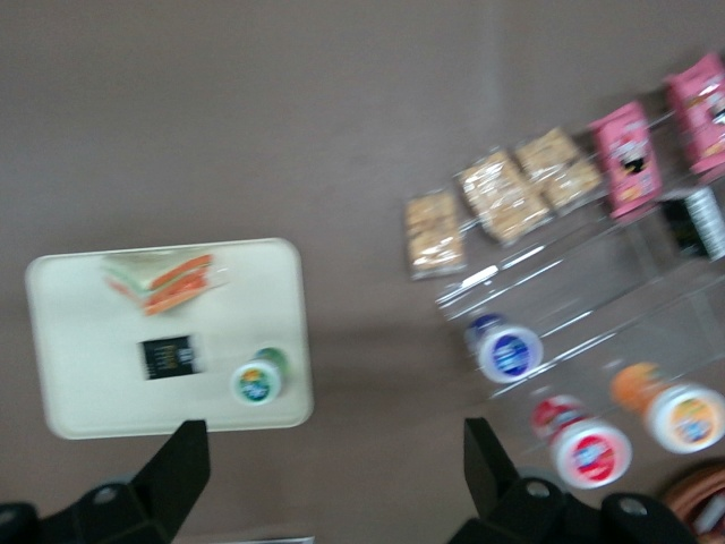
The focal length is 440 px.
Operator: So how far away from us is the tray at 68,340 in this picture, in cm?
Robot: 61.9 cm
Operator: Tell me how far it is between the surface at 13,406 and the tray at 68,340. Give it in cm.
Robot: 13.3 cm
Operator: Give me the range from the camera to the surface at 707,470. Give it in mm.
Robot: 589 mm
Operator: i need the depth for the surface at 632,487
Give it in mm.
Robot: 614 mm
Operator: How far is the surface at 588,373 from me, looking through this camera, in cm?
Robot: 60.1 cm
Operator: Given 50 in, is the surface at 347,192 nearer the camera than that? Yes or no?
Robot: yes
